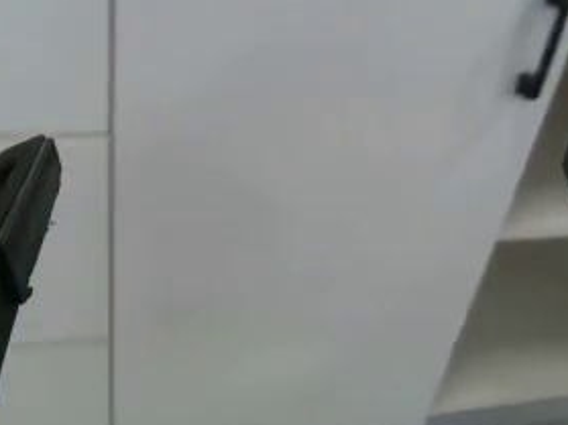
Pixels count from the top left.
Depth to the spot at pixel x=369, y=184, please. A rough figure will do. Roughly 61 cm from the viewpoint.
Looking at this photo, what's the depth of the spot at pixel x=438, y=196? A rough figure will do. Around 64 cm.
Estimate, in the real 3D scene, the distance from the spot at pixel x=438, y=196 to the spot at pixel x=450, y=415. A rough figure will do. roughly 44 cm
Along the viewing direction, how far away is the spot at pixel x=345, y=194? A rough figure will do. 61 cm.
How far apart, point to point, are the spot at pixel x=369, y=184 and the spot at pixel x=74, y=289? A rough figure will do. Around 28 cm.
Where along the depth axis is the spot at pixel x=450, y=415, counting from the camera? A rough figure will do. About 95 cm.
